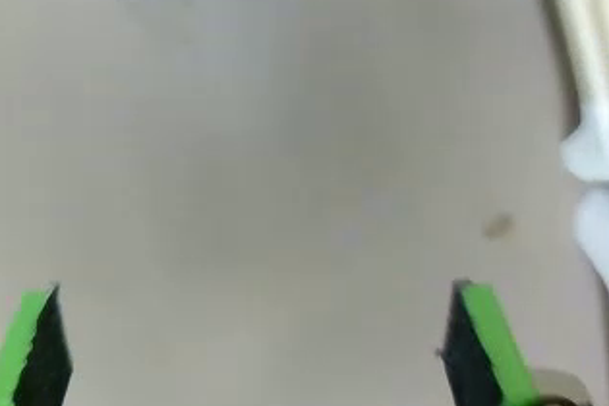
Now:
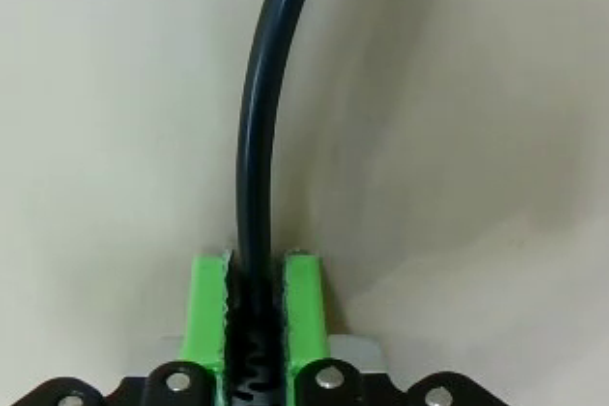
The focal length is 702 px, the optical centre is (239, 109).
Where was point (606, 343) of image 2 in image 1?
out of view
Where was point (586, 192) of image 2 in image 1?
out of view
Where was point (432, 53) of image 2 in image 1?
out of view
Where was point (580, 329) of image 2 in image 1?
out of view
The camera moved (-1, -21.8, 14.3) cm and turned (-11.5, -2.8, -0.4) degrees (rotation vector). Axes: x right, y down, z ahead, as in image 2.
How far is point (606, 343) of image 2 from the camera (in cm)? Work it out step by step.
Match in image 1: out of view, so can't triangulate
Depth by eye ~ 15.1 cm
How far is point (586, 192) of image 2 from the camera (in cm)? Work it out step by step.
Match in image 1: out of view, so can't triangulate
Depth by eye ~ 14.1 cm
